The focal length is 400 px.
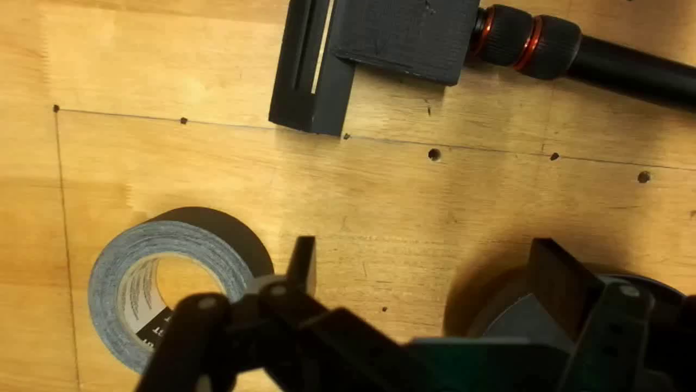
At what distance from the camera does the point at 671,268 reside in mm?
319

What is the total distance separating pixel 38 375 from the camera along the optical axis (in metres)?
0.364

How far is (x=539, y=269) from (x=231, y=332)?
0.112 metres

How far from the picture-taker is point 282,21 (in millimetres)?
294

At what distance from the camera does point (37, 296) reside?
34.7 centimetres

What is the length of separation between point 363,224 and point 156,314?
0.606 feet

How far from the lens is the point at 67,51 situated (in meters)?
0.305

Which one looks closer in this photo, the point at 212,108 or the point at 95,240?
the point at 212,108

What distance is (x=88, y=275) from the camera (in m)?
0.341

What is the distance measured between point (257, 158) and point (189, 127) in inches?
2.27

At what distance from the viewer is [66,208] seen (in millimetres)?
330

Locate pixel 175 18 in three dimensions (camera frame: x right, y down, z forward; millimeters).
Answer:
(-130, -133, 297)

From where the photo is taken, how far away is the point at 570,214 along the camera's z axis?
1.030 ft

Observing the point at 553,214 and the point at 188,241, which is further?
the point at 553,214

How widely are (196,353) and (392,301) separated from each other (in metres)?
0.261

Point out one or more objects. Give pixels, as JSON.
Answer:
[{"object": "bowl", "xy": [519, 320]}]

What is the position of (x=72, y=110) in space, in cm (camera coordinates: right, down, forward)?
(-21.8, -6.9, 31.4)

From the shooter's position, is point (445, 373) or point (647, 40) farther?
point (647, 40)
